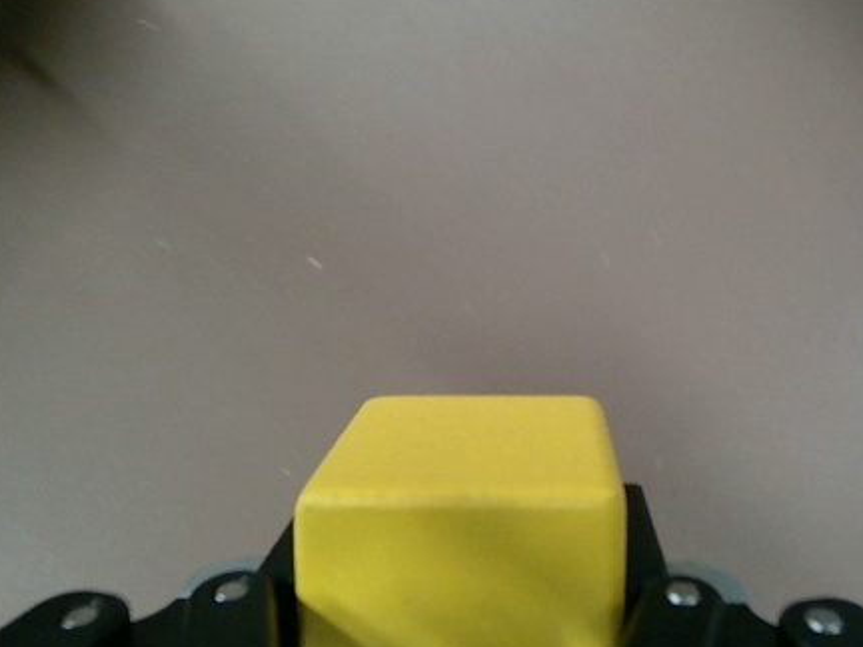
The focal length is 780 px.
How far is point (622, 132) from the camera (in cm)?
50.3
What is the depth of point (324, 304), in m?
0.521
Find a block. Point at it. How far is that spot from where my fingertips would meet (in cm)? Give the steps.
Where the fingertips would meet: at (483, 526), depth: about 16.4 cm
Block: at (460, 552), depth: about 12.1 cm
Forward = object depth - fingertip depth = 12.1 - 16.4 = -4.3 cm
Right of the fingertips: about -0.1 cm
Down from the fingertips: about -1.1 cm
Distance = sqrt(forward^2 + right^2 + down^2) = sqrt((-4.3)^2 + (-0.1)^2 + (-1.1)^2) = 4.4 cm
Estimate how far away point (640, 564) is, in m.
0.125
